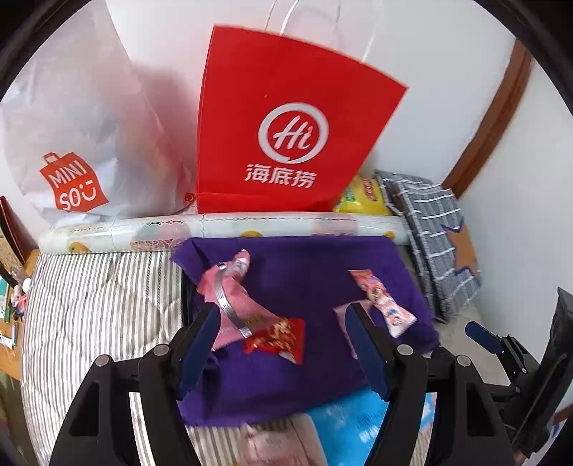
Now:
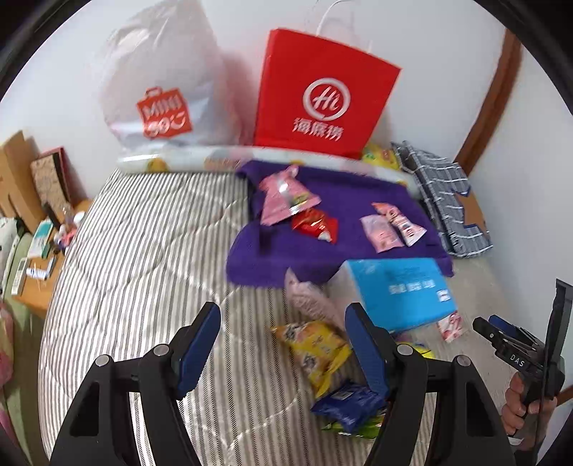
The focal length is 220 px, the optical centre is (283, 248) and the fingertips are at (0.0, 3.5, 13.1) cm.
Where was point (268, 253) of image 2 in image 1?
[217, 399]
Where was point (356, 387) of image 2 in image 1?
out of view
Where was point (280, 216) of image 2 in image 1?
[229, 338]
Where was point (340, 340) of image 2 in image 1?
out of view
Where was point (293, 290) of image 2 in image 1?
[250, 451]
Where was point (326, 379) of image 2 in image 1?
out of view
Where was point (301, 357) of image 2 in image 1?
out of view
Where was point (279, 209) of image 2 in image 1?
[226, 331]
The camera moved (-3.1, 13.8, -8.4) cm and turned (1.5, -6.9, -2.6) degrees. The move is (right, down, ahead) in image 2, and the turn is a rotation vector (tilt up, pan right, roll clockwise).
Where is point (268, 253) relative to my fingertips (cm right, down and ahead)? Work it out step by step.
Same point in image 1: (217, 399)
Lens distortion: too large to triangulate
Depth by eye ~ 27.1 cm
Right of the camera = (x - centre x) * depth / focal length = (268 - 283) * 27.1 / 220 = -1.8 cm
Down from the camera = (y - centre y) * depth / focal length = (253 - 248) * 27.1 / 220 = 0.6 cm
From the fingertips = (right, down, depth) - fingertips = (-1.8, 0.6, 27.1) - (0.0, 3.5, 13.1) = (-1.8, -2.9, 14.0) cm
Between the fingers? no
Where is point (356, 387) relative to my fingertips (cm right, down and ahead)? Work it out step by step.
Same point in image 1: out of view, so can't triangulate
Depth by eye ~ 17.0 cm
Right of the camera ~ 6.9 cm
Down from the camera ~ 13.1 cm
From the fingertips = (right, down, depth) - fingertips = (6.9, 13.1, 17.0) - (0.0, 3.5, 13.1) = (6.9, 9.6, 3.9) cm
Between the fingers? no
